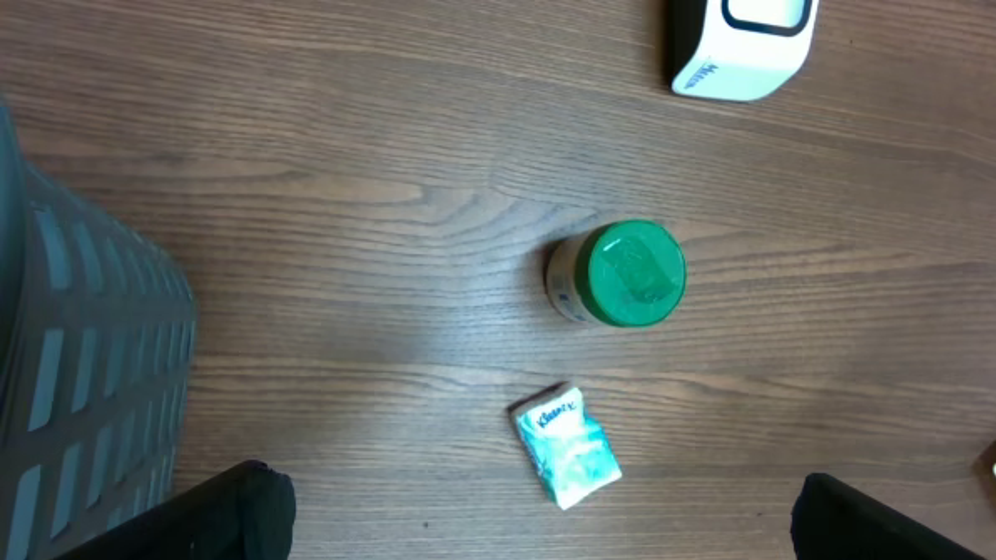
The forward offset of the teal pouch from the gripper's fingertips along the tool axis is 22 centimeters.
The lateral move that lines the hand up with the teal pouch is 2 centimeters to the right.
